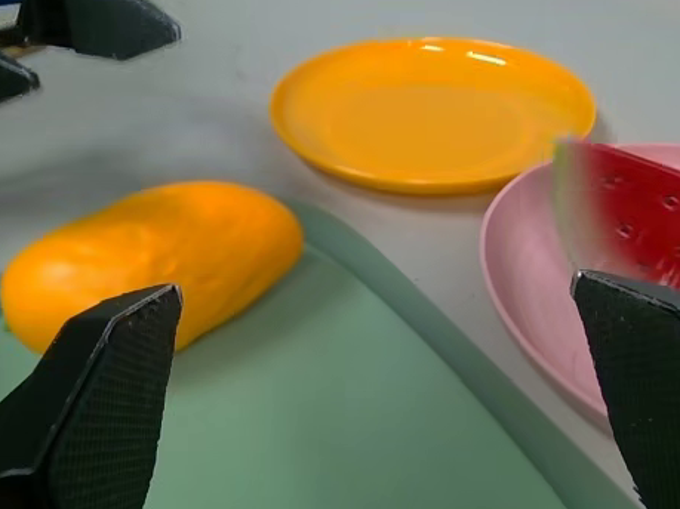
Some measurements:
Q: Checking: how far is the empty yellow plate at (436, 108) from my camera right now (cm)? Number only.
A: 38.0
Q: Any idea how far point (348, 404) is from point (347, 142) (cm)? Number only.
A: 18.8
Q: How far is point (348, 404) from me, looking through this camera (cm)? Number only.
A: 20.5
Q: Find the depth of point (402, 249). Use cm. Number only.
A: 27.1
